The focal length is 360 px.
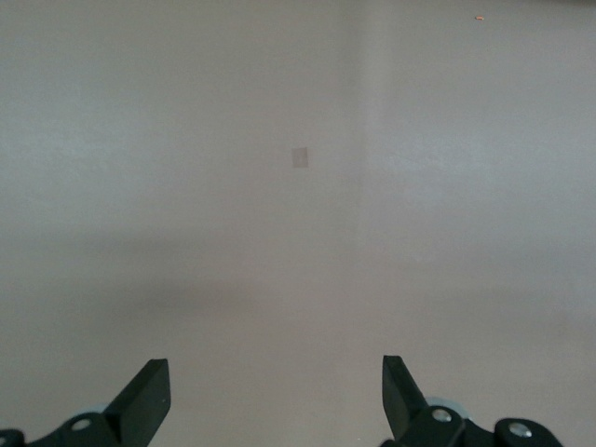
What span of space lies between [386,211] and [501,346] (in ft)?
0.983

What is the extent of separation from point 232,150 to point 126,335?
1.109 feet

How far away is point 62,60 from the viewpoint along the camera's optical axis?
52.8cm

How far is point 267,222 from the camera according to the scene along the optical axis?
56.1cm

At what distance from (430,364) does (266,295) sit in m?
0.294

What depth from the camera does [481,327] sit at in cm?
58.9

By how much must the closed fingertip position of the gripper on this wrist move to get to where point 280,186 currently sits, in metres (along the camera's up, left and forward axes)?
(0.125, 0.021, 0.393)

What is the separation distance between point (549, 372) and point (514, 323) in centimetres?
10.7

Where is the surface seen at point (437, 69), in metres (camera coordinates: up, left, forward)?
(0.242, -0.209, 0.549)

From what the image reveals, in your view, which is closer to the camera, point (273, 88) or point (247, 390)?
point (273, 88)

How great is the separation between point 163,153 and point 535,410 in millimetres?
740

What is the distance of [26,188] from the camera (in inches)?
21.40

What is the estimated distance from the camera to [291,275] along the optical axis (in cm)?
57.0

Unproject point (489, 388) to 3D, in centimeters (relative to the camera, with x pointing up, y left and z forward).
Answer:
(-27.0, -31.6, 59.9)

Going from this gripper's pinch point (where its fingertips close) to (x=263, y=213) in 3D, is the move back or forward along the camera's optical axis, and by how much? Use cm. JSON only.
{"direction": "forward", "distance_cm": 39.5}

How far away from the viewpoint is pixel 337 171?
558 mm

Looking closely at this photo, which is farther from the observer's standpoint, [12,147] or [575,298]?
[575,298]

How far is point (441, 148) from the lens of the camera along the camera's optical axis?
0.560 meters

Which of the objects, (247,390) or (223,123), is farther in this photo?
(247,390)

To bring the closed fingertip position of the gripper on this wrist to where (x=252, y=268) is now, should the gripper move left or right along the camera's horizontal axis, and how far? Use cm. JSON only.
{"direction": "left", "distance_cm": 6.5}

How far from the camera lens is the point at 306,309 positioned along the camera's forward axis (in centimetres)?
57.6

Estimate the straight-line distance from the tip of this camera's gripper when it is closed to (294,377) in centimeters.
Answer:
45.9

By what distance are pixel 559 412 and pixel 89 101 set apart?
0.907 m

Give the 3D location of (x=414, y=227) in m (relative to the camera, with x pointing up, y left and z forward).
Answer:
(0.000, -0.180, 0.570)

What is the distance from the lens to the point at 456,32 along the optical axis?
1.788ft
